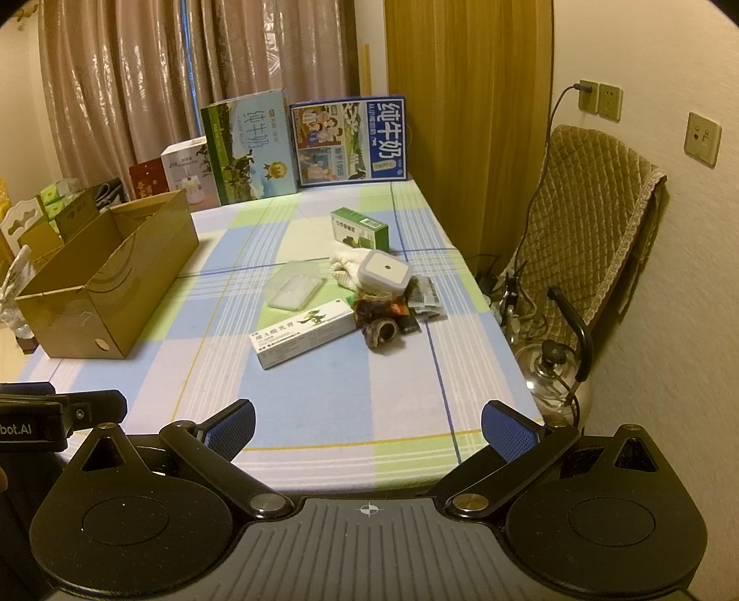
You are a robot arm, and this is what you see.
From where the picture was taken, the padded chair @ (586, 222) is about 70.8 cm away.
The 3D distance between the small lidded white container @ (386, 272) and the green box @ (360, 228) comes to 14.3 cm.
From the lens, the dark scrunchie @ (380, 331) is about 40.2 cm away.
Between the small lidded white container @ (386, 272) and the green box @ (360, 228), the one that lies farther from the camera is the green box.
As the crow flies, the open cardboard box @ (106, 281) to the dark scrunchie @ (380, 331) is 37.9 cm.
Measured from the camera, the farther of the spot at pixel (396, 145) and the white cloth @ (346, 269) is the spot at pixel (396, 145).
